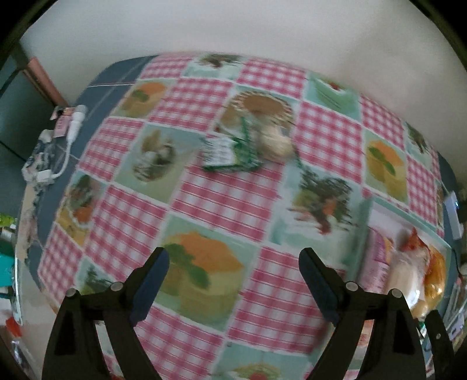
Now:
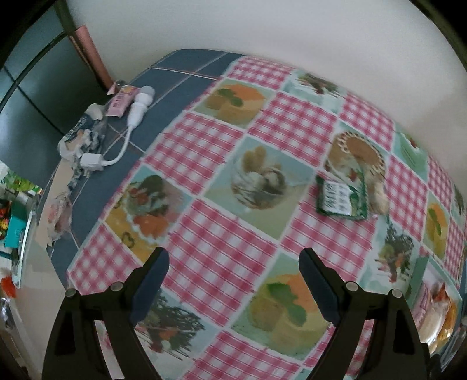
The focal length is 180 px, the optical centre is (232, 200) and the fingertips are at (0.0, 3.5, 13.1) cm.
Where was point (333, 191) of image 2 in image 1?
[211, 146]
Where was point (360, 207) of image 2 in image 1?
[248, 155]
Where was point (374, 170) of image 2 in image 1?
[278, 119]
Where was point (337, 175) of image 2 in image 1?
[228, 133]
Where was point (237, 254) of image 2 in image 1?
[137, 222]
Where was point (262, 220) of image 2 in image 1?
[154, 189]
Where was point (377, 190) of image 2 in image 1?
[267, 133]
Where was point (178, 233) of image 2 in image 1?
[99, 215]
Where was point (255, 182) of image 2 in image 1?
[149, 159]
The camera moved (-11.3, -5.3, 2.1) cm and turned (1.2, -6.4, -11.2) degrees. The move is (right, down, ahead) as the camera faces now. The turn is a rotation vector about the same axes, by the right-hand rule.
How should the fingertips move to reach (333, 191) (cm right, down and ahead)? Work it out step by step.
In image 1: (211, 146)
Lens distortion: too large to triangulate
Estimated depth ≈ 19.9 cm
Right of the camera ≈ 12.5 cm
Down from the camera ≈ -1.1 cm
Offset = (right, down, depth) - fingertips = (12.5, -1.1, 19.9) - (0.0, 3.5, 13.1) = (12.5, -4.6, 6.8) cm
Between the fingers? no
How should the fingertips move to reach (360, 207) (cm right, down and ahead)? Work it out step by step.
In image 1: (248, 155)
Lens distortion: too large to triangulate
Estimated depth ≈ 18.6 cm
Right of the camera ≈ 16.1 cm
Down from the camera ≈ 0.9 cm
Offset = (right, down, depth) - fingertips = (16.1, 0.9, 18.6) - (0.0, 3.5, 13.1) = (16.1, -2.6, 5.5) cm
Between the fingers? no
